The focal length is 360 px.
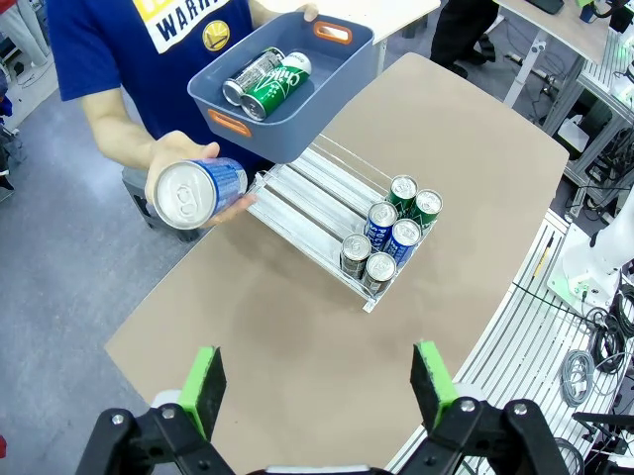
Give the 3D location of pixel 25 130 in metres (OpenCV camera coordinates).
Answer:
(-2.430, -0.918, 2.131)

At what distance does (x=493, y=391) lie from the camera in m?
0.739

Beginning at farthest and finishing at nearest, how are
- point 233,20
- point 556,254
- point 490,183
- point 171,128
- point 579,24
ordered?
point 579,24 → point 556,254 → point 490,183 → point 171,128 → point 233,20

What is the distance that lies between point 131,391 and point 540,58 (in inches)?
142.48

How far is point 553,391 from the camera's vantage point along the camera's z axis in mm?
728

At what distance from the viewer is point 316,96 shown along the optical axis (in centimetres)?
45.9

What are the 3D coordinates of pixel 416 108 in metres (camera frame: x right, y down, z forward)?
(0.267, -0.360, 0.900)

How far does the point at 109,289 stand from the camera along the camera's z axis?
1.625 m

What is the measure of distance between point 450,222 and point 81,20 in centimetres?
83.7

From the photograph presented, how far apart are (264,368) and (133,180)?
1135 millimetres

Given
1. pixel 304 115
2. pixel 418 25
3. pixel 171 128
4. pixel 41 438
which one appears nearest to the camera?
pixel 304 115

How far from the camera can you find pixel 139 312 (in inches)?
27.46

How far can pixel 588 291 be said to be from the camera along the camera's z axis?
30.74 inches

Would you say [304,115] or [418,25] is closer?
[304,115]

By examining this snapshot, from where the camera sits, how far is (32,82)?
2.394 metres

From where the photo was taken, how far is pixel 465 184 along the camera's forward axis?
2.648ft

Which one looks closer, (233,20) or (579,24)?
(233,20)

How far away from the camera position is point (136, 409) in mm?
1385

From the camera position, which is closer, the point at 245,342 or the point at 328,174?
the point at 245,342

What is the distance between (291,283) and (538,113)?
2.318m

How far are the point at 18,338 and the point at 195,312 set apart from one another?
1723 mm

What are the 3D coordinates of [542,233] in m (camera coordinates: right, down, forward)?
(0.660, -0.023, 0.909)

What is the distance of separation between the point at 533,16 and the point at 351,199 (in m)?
1.284
